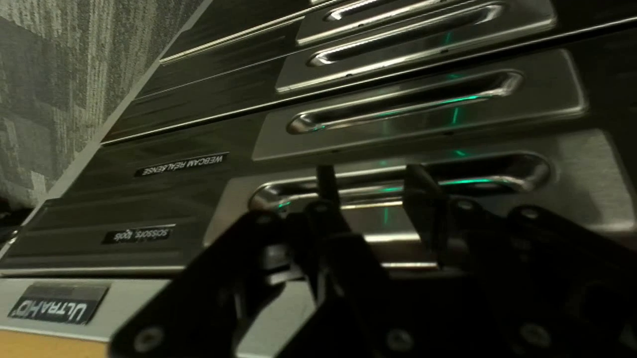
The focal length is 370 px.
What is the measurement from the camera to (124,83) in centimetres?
136.0

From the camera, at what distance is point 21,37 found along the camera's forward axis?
1284mm

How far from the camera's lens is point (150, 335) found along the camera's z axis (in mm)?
78

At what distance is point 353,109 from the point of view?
0.846ft

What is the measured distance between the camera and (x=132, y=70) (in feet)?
4.297

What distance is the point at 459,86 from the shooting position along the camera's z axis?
0.226 m
